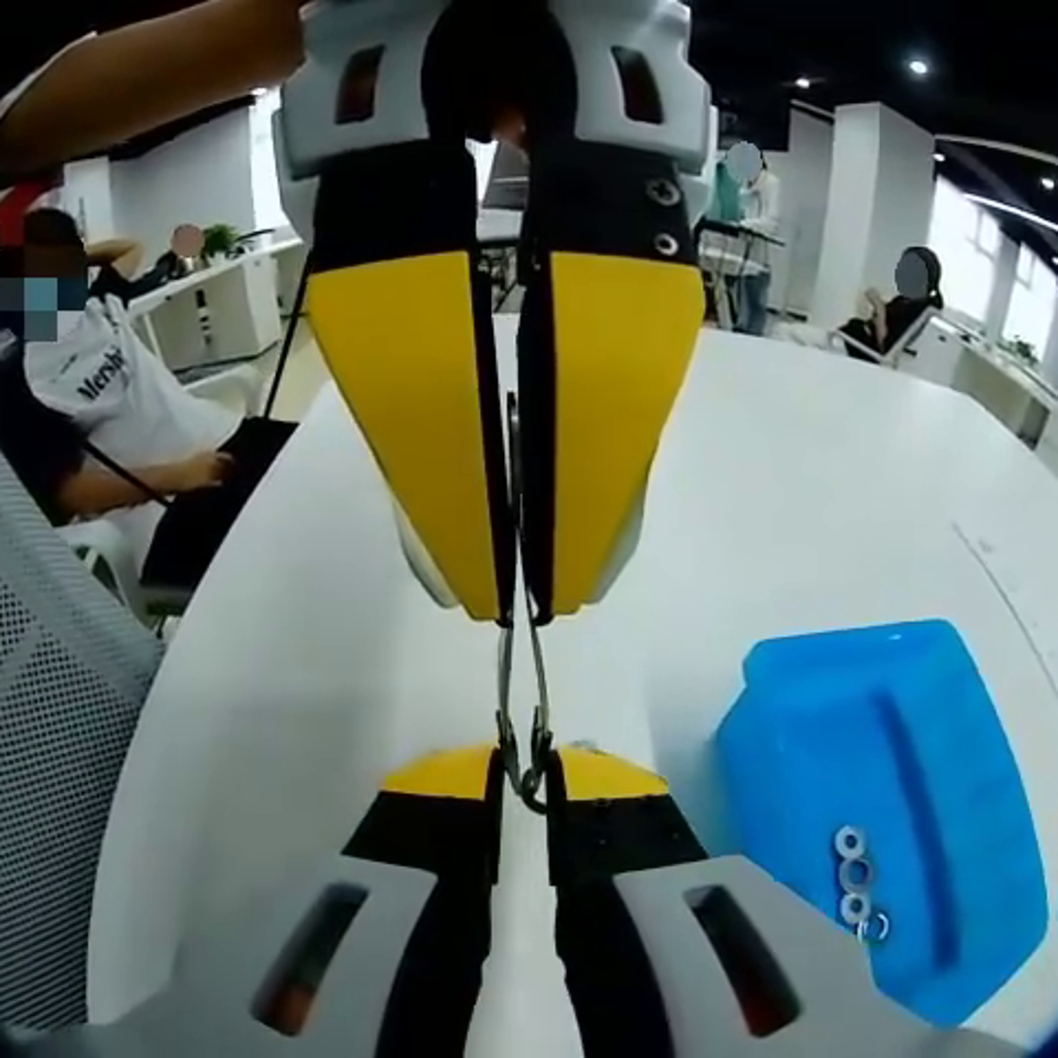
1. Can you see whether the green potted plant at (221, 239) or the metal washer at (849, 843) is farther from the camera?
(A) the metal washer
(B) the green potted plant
B
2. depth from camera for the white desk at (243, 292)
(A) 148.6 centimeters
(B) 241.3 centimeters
B
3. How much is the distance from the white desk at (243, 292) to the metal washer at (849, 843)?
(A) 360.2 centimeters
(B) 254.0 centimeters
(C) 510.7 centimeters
A
